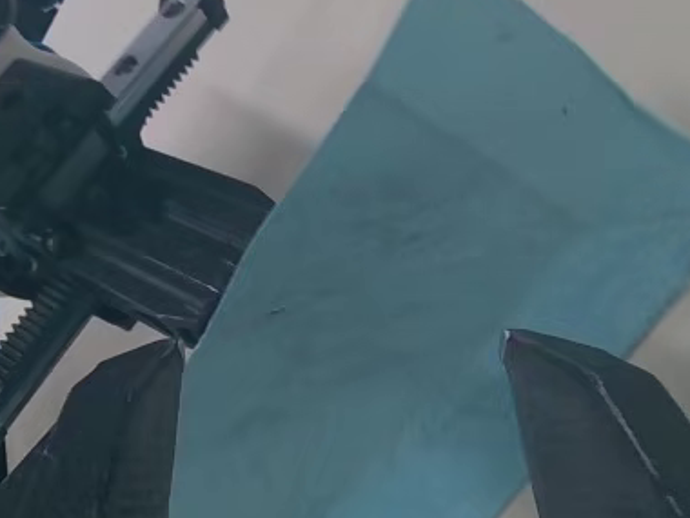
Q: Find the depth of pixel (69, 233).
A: 14.3 cm
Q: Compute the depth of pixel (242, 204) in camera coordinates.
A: 14.4 cm
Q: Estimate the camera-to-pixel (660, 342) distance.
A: 13.0 cm
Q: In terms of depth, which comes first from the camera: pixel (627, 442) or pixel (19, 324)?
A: pixel (627, 442)
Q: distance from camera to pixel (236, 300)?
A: 14.1 cm
